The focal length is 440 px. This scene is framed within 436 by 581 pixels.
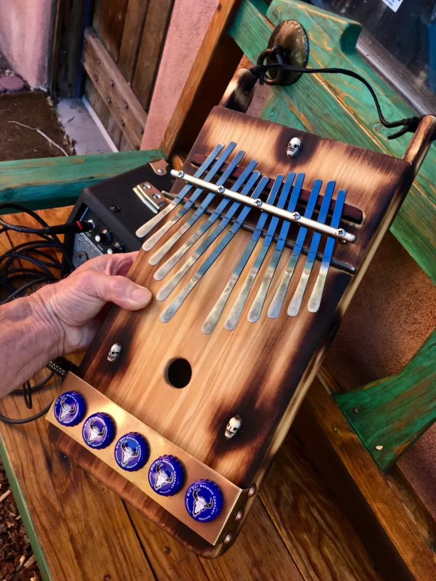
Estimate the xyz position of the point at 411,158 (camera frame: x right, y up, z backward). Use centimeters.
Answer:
(25, 17, -58)

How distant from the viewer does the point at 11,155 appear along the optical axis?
2085mm

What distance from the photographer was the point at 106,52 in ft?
6.69

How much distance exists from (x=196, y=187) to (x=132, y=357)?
0.27 m

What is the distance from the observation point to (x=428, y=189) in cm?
66

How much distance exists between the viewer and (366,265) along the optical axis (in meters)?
0.59

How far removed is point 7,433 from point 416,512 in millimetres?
718

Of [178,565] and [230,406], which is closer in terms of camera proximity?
[230,406]

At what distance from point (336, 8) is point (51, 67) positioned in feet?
5.76

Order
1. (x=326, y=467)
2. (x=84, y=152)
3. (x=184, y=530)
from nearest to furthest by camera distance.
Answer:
(x=184, y=530) < (x=326, y=467) < (x=84, y=152)

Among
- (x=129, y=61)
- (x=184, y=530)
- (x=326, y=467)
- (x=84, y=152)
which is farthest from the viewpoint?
(x=84, y=152)

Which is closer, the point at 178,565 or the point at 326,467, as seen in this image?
the point at 178,565

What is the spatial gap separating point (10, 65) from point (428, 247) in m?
2.58

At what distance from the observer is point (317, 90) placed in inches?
31.6

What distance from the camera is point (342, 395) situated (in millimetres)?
821

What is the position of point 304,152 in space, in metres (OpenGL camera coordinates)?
(0.13, 0.20, -0.64)

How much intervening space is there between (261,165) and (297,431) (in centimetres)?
54

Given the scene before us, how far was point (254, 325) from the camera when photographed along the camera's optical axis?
1.88 ft

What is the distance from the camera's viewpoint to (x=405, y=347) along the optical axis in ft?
2.73

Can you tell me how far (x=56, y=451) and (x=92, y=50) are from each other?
1.98m

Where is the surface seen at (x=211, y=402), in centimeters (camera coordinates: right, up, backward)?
(-1, -14, -57)

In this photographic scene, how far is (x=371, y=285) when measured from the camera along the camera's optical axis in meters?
0.87
